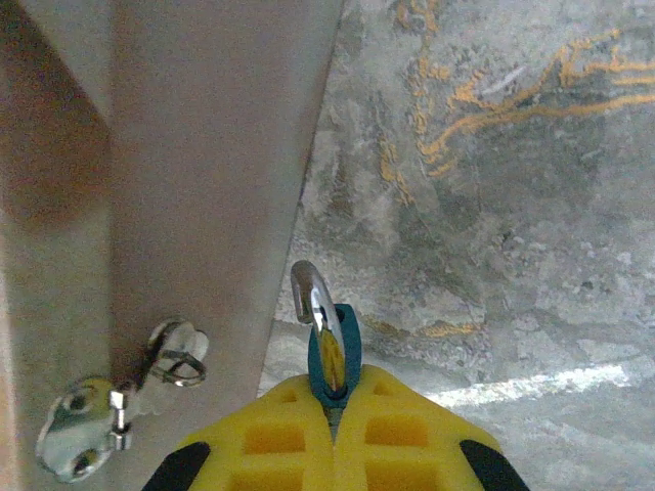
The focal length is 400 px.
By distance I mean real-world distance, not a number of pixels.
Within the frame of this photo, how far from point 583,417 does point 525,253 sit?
0.049 metres

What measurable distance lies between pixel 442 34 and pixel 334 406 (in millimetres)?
89

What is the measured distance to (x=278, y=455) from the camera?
6.0cm

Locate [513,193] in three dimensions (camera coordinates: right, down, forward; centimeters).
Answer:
(4.6, -1.3, 10.0)

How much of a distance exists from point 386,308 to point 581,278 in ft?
0.174

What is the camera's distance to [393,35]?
0.102m

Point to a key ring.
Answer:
[169,353]

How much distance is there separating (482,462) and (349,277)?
0.242 feet

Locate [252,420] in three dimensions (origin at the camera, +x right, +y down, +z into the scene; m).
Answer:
(-0.014, 0.031, 0.071)

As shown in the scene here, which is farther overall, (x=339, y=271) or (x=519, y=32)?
(x=339, y=271)

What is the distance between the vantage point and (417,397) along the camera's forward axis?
7.9cm

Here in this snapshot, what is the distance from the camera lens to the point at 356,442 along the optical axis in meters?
0.064

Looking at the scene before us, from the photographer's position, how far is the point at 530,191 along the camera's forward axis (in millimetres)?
98

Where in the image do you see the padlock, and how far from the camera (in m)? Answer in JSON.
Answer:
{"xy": [335, 356], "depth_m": 0.081}

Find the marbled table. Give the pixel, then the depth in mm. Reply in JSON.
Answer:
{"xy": [491, 205], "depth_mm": 103}

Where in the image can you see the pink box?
[205, 153]

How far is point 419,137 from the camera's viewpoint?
4.18 inches

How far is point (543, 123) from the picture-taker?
9.3cm

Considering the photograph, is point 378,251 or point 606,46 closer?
point 606,46

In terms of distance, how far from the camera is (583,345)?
0.337 ft
